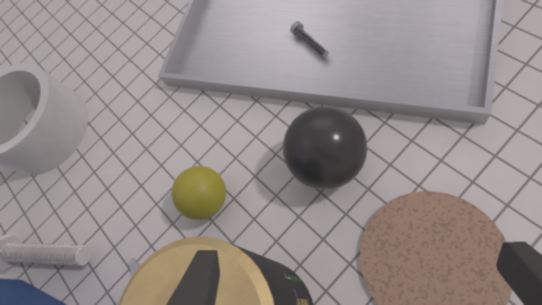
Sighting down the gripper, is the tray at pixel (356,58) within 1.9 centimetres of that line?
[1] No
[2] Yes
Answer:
[1] No
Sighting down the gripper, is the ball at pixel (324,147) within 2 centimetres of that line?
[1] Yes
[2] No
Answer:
[1] Yes
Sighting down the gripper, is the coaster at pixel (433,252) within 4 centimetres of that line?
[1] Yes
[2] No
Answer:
[2] No
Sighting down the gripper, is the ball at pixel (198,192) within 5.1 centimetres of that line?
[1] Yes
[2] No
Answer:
[2] No
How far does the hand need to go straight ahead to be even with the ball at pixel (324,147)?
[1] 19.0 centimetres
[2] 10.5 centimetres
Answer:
[2] 10.5 centimetres
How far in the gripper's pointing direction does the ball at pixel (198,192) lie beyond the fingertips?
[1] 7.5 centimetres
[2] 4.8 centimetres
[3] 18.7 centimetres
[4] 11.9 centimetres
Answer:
[4] 11.9 centimetres
